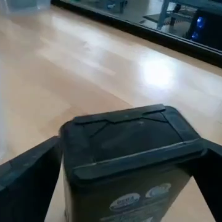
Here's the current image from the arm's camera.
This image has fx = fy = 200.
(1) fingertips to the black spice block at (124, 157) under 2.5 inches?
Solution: Yes
